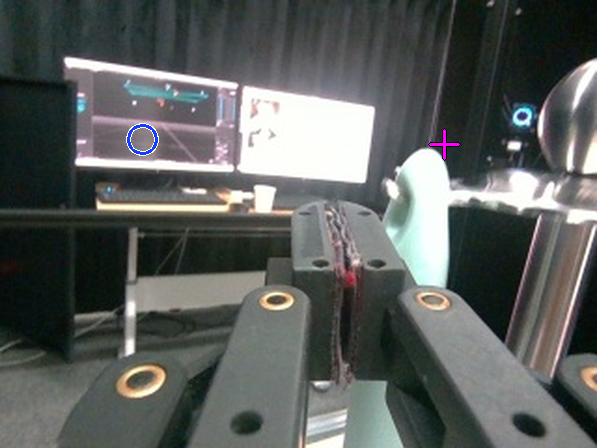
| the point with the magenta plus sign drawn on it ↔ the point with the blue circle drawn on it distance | 1.1 meters |
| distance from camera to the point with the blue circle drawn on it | 1.4 meters |
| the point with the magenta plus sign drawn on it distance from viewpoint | 1.5 meters |
